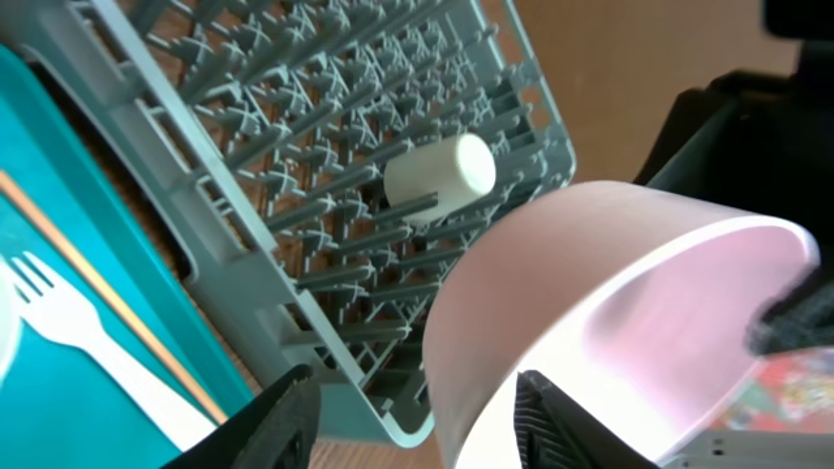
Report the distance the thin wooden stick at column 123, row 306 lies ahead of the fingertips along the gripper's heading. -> 136 millimeters in the pointing direction.
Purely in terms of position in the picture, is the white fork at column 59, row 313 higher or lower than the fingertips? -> In the picture, the white fork at column 59, row 313 appears higher than the fingertips.
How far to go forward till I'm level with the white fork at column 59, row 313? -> About 115 millimeters, forward only.
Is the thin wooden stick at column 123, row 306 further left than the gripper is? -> Yep.
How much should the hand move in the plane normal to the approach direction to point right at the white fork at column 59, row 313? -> To line the gripper up with the white fork at column 59, row 313 in its own frame, it should move 195 millimeters to the left and 66 millimeters down.
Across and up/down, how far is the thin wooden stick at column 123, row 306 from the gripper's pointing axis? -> Shift 177 millimeters to the left and 77 millimeters down.
